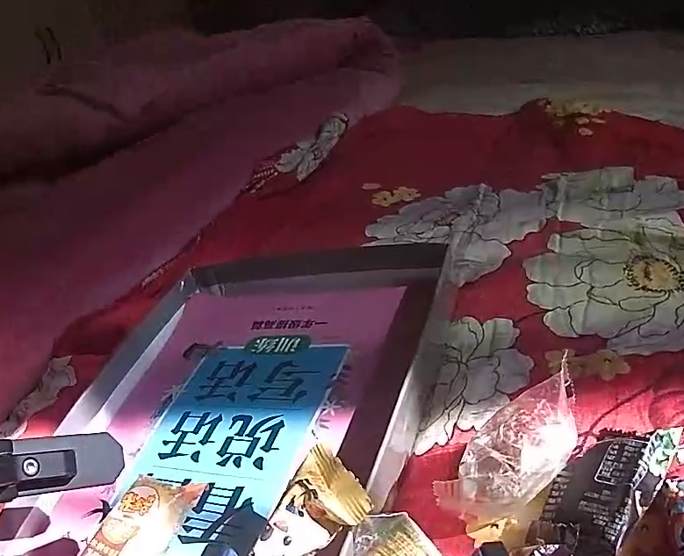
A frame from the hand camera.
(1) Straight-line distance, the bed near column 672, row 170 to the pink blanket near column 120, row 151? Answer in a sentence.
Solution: The vector from the bed near column 672, row 170 to the pink blanket near column 120, row 151 has a length of 727 millimetres.
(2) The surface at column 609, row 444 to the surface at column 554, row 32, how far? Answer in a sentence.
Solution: distance from the surface at column 609, row 444 to the surface at column 554, row 32 is roughly 1789 millimetres
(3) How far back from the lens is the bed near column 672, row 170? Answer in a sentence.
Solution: The bed near column 672, row 170 is at a depth of 444 millimetres.
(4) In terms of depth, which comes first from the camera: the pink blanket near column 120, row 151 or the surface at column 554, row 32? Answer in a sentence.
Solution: In the depth comparison of the pink blanket near column 120, row 151 and the surface at column 554, row 32, the closer one is the pink blanket near column 120, row 151.
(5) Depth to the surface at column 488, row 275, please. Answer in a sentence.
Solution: The surface at column 488, row 275 lies at roughly 364 millimetres from the camera.
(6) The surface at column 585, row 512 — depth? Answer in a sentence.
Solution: Looking through the camera, the surface at column 585, row 512 is about 167 millimetres away.
